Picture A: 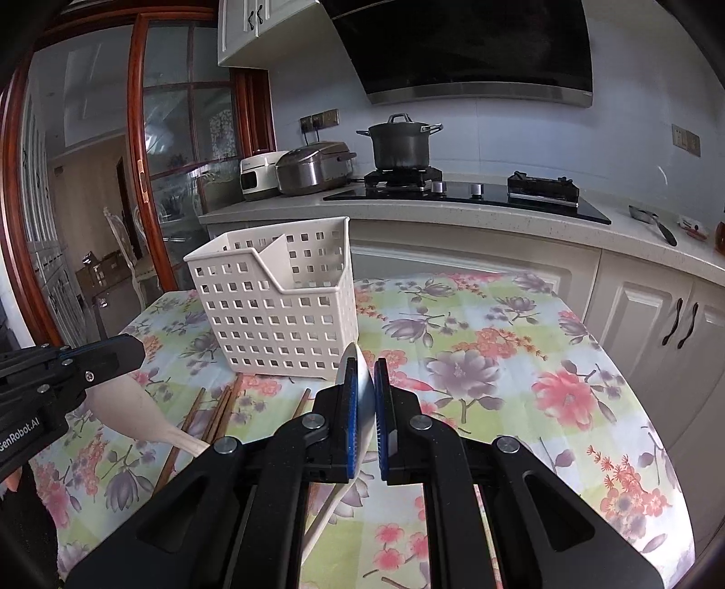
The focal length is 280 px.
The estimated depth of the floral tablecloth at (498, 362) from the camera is 27.3cm.
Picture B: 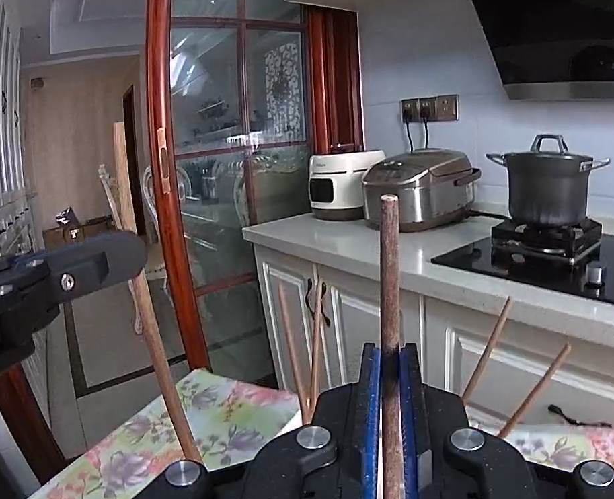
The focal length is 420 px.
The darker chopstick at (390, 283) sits 13.2cm from the camera.
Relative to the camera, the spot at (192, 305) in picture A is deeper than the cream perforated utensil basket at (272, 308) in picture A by 23.1cm.
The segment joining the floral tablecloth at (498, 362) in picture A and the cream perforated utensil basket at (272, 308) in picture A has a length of 23.7cm.
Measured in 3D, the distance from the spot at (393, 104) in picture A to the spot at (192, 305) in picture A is 112.5cm.
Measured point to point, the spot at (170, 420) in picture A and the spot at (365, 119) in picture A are 133.0cm apart.
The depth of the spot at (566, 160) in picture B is 70.6cm.
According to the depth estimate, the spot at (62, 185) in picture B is 496.0cm from the camera.
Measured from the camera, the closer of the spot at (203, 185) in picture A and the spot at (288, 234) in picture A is the spot at (288, 234) in picture A.
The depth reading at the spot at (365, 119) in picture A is 111.1cm.
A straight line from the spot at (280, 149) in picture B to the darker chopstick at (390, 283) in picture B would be 159.6cm long.
